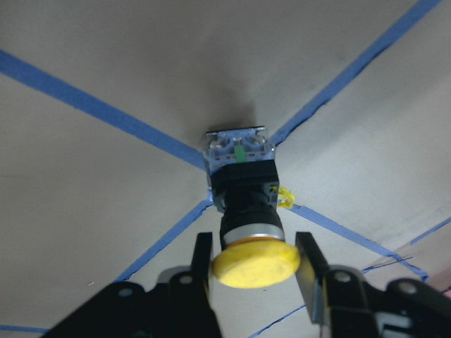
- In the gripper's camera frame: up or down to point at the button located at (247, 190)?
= up
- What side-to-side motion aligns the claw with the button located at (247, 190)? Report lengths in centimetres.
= left: 0.4
